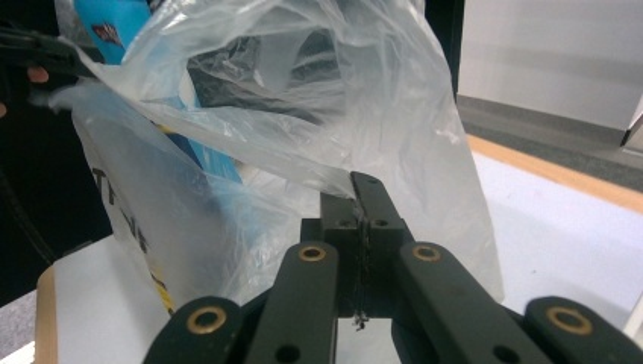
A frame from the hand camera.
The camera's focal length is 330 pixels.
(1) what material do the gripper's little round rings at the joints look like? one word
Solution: Brass
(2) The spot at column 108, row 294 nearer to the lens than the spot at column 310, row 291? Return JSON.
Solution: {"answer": false}
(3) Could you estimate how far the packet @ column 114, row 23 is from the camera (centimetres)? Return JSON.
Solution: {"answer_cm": 18.9}
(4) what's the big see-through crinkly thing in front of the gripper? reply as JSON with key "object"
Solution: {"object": "plastic bag"}
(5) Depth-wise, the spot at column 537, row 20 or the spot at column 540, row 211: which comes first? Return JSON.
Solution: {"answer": "spot at column 540, row 211"}
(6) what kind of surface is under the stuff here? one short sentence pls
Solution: It's a white tabletop with a light wood-coloured edge.
